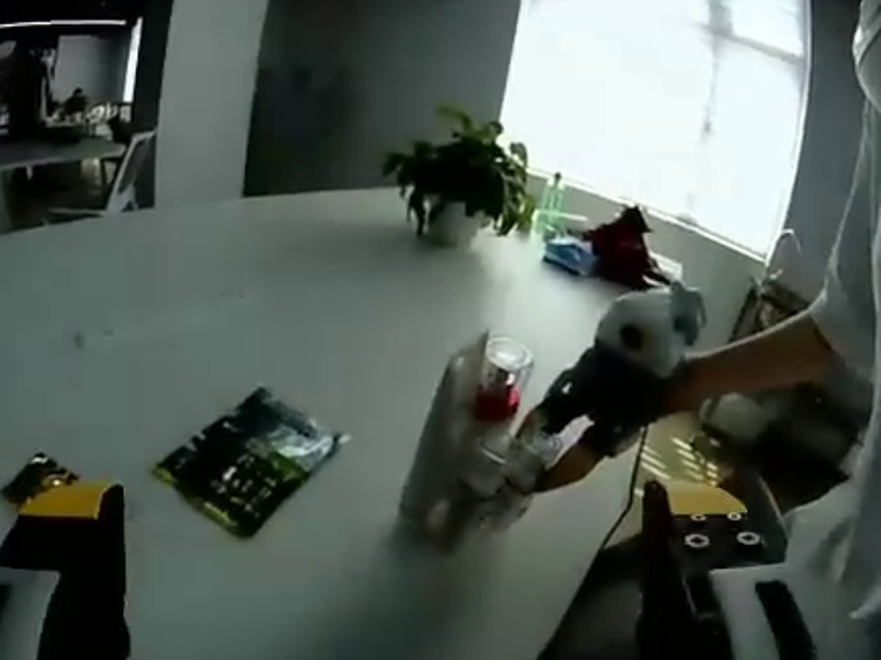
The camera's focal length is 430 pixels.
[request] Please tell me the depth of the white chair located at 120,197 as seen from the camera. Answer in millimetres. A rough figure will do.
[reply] 1646 mm.
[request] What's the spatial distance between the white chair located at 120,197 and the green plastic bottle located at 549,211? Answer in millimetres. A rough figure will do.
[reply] 1849 mm.
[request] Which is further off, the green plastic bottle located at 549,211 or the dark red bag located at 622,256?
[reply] The green plastic bottle.
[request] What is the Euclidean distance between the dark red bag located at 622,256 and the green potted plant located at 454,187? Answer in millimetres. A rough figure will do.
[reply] 527 mm.
